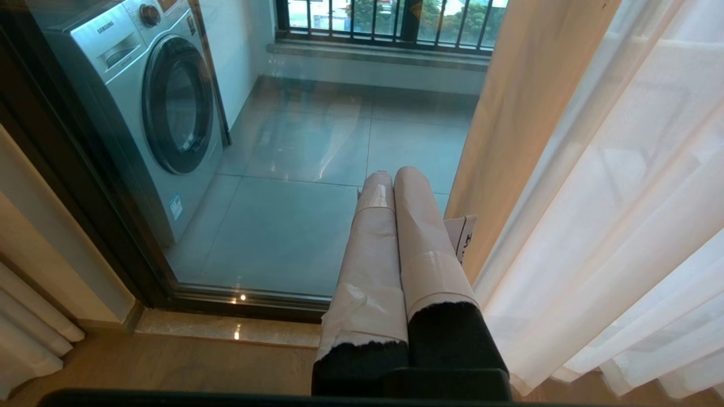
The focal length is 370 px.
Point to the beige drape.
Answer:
(526, 113)

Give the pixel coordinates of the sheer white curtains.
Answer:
(633, 215)

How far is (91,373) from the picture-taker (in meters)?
1.068

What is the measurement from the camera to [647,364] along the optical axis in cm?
100.1

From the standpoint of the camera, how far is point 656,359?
97.8cm

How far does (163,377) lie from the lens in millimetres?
1043

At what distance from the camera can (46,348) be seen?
1055 millimetres
